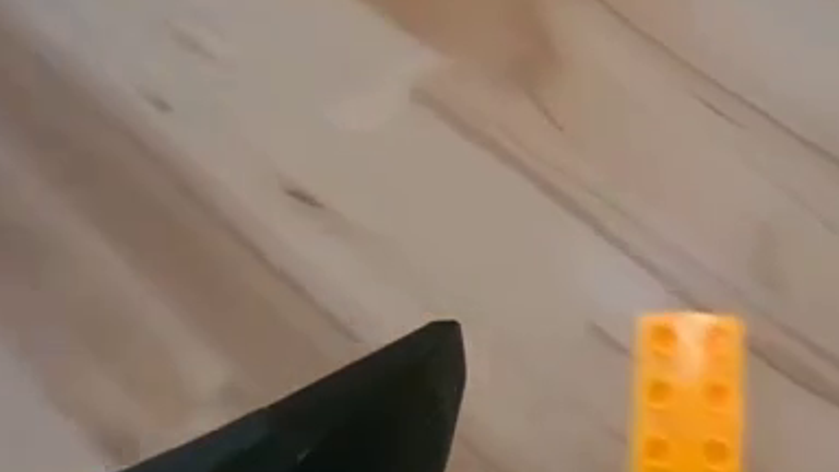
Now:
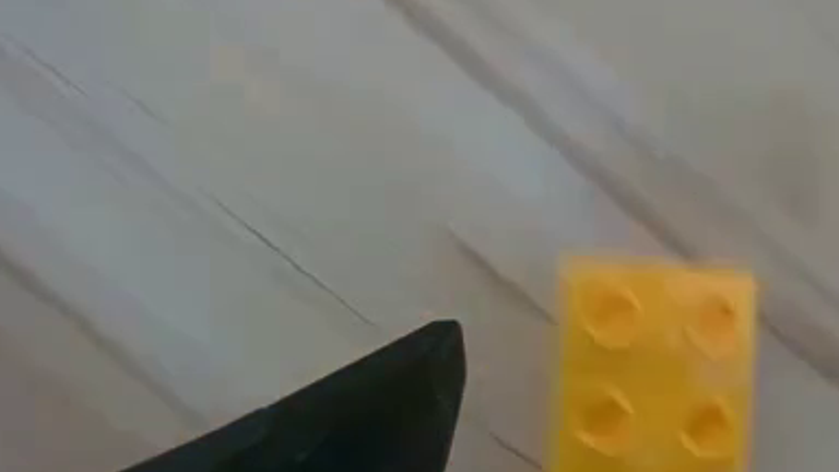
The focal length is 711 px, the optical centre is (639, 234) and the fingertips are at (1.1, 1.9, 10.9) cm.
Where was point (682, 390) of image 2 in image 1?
[703, 382]
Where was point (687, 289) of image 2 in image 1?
[702, 323]
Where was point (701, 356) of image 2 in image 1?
[712, 359]
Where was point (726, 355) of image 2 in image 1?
[725, 356]
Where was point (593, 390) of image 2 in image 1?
[654, 387]
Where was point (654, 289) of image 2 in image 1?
[684, 323]
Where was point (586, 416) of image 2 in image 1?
[651, 404]
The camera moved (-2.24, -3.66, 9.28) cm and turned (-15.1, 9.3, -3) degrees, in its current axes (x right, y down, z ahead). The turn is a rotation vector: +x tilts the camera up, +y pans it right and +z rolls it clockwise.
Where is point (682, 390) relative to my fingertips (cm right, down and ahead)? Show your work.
Same point in image 1: (703, 382)
Lens distortion: small
Corrected for the turn = (703, 382) rotated by (15.1, -9.3, 3) degrees = (584, 192)
Shift in y = 192 - 390 = -198 px
Pixels from centre = 192 - 234 = -42 px
Depth = (focal length × move down - pixels from centre × move ahead) / shift = (711 × (-3.66) - (-42) × 9.28) / (-198) = (-2602.26 - (-389.76)) / (-198) = -2212.5 / (-198) = 11.2 cm
Right of the camera = (x - centre x) × depth / focal length = (682 - 639) × 11.2 / 711 = 0.7 cm
Down from the camera = (y - centre y) × depth / focal length = (390 - 234) × 11.2 / 711 = 2.5 cm
From the fingertips = (right, down, depth) - fingertips = (0.7, 2.5, 11.2) - (1.1, 1.9, 10.9) = (-0.4, 0.6, 0.3) cm
Between the fingers? yes
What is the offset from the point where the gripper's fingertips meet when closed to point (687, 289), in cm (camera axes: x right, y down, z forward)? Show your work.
Same point in image 1: (702, 323)
Lens distortion: small
Corrected for the turn = (702, 323) rotated by (15.1, -9.3, 3) degrees = (586, 134)
Shift in y = 134 - 289 = -155 px
Pixels from centre = 134 - 234 = -100 px
Depth = (focal length × move down - pixels from centre × move ahead) / shift = (711 × (-3.66) - (-100) × 9.28) / (-155) = (-2602.26 - (-928)) / (-155) = -1674.26 / (-155) = 10.8 cm
Right of the camera = (x - centre x) × depth / focal length = (687 - 639) × 10.8 / 711 = 0.7 cm
Down from the camera = (y - centre y) × depth / focal length = (289 - 234) × 10.8 / 711 = 0.8 cm
From the fingertips = (right, down, depth) - fingertips = (0.7, 0.8, 10.8) - (1.1, 1.9, 10.9) = (-0.4, -1.1, -0.1) cm
Between the fingers? yes
